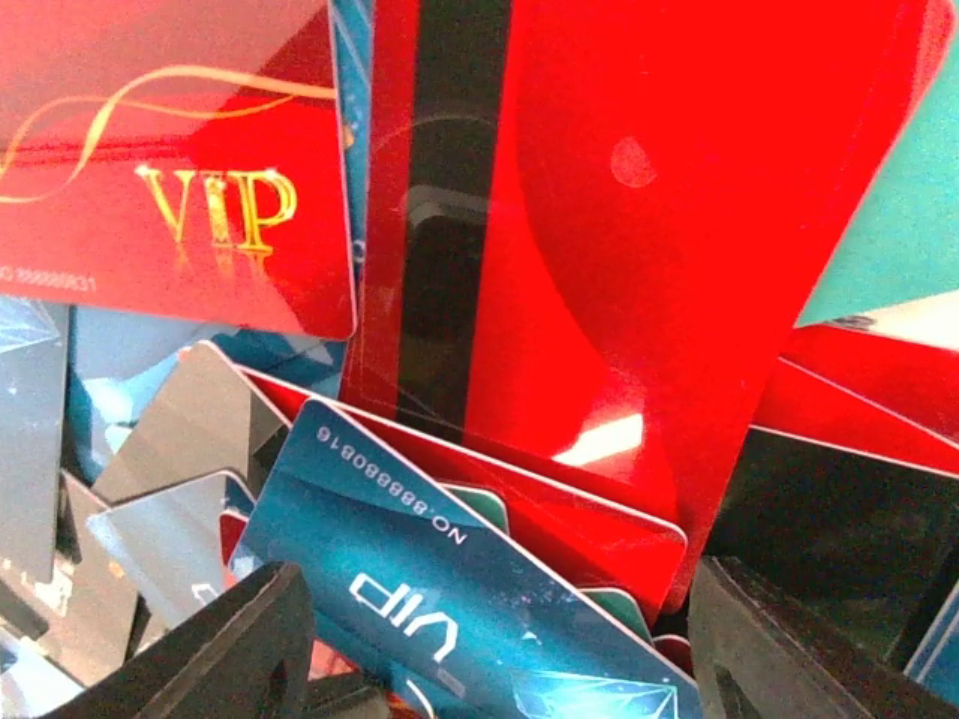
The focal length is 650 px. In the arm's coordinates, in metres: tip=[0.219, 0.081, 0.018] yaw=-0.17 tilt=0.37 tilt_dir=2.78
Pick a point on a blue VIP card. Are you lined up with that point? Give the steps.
Blue VIP card: pixel (441, 605)
Where the gripper would land: (515, 579)
Error right in the image ≈ -0.013 m
Error up in the image ≈ -0.008 m
Image right, in the arm's axes = (cos(yaw), sin(yaw)) = (cos(-0.17), sin(-0.17)) = (0.986, -0.169)
Image up, in the arm's axes = (-sin(yaw), cos(yaw)) = (0.169, 0.986)
Move = error right × image right + error up × image up = -0.013 × (0.986, -0.169) + (-0.008) × (0.169, 0.986) = (-0.014, -0.006) m
New position = tip + move = (0.219, 0.081) + (-0.014, -0.006) = (0.205, 0.075) m
Distance to move = √((-0.014)² + (-0.006)²) = 0.015 m
Lined up (within 0.02 m)? 0.015 < 0.02, so yes
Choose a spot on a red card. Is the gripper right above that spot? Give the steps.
Red card: pixel (135, 128)
Where the gripper would land: (515, 579)
Error right in the image ≈ -0.060 m
Error up in the image ≈ 0.066 m
Image right, in the arm's axes = (cos(yaw), sin(yaw)) = (cos(-0.17), sin(-0.17)) = (0.986, -0.169)
Image up, in the arm's axes = (-sin(yaw), cos(yaw)) = (0.169, 0.986)
Move = error right × image right + error up × image up = -0.060 × (0.986, -0.169) + 0.066 × (0.169, 0.986) = (-0.048, 0.075) m
New position = tip + move = (0.219, 0.081) + (-0.048, 0.075) = (0.171, 0.156) m
Distance to move = √((-0.048)² + 0.075²) = 0.089 m
Lined up (within 0.02 m)? 0.089 ≥ 0.02, so no
